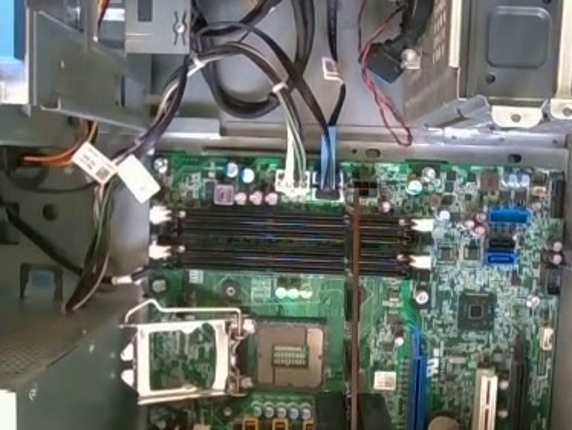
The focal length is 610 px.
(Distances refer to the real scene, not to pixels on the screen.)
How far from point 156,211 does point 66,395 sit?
0.368 ft

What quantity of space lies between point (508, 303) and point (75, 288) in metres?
0.263

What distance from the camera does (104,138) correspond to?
34.5cm

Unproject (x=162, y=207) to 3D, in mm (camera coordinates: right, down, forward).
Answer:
(-71, -4, 351)

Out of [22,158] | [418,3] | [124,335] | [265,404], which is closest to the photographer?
[418,3]

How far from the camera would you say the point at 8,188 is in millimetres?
377

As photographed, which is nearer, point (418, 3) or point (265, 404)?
point (418, 3)

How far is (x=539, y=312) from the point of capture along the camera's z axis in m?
0.354

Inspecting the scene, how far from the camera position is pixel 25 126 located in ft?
1.001

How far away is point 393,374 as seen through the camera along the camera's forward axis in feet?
1.189

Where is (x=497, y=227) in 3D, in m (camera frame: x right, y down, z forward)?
(0.125, 0.007, 0.351)

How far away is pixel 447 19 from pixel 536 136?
15.4 centimetres

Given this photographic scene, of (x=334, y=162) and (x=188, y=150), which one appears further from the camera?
(x=188, y=150)

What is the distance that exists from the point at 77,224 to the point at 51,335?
0.296ft

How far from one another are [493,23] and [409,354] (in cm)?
20.5

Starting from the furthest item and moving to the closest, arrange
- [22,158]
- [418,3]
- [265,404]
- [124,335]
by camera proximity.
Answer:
1. [265,404]
2. [124,335]
3. [22,158]
4. [418,3]

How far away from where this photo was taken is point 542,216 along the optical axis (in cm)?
34.9

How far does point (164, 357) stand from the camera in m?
0.370

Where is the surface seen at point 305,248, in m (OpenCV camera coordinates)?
(0.011, 0.020, 0.355)

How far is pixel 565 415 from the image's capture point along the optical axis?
13.43 inches

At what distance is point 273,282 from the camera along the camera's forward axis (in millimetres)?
362

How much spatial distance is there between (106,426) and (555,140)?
11.96 inches
